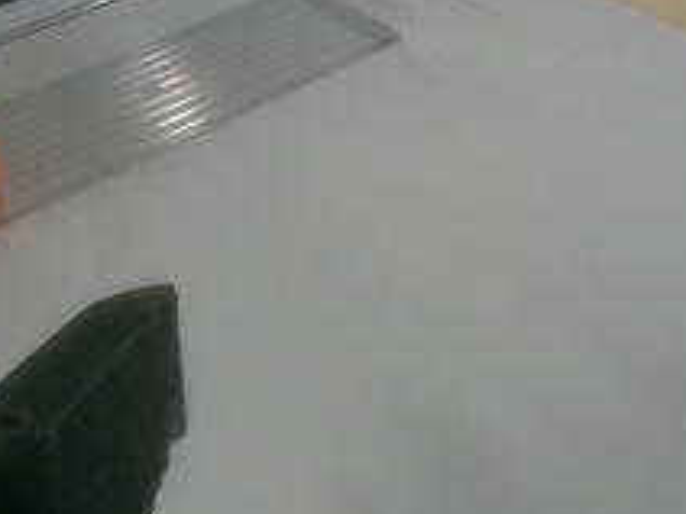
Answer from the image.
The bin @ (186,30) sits 12 in from the camera.
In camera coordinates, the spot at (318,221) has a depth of 11 in.
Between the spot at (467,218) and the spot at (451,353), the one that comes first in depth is the spot at (451,353).
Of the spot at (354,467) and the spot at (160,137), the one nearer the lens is the spot at (354,467).
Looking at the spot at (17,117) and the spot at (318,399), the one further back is the spot at (17,117).
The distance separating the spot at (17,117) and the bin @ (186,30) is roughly 3 in.
